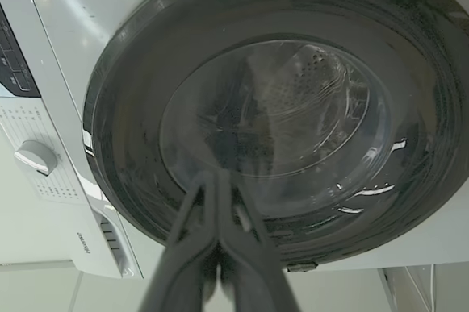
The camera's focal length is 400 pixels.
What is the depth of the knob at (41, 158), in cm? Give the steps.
Physical size ≈ 5.4 cm
Opposite edges: (20, 146), (56, 167)
Size in the image = √((56 − 20)² + (167 − 146)²) = 42 px
Distance from the camera = focal length × physical size / size in the image = 400 × 5.4 / 42 = 51.4 cm
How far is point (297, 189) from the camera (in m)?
0.630
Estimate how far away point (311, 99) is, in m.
0.538
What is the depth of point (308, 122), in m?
0.563
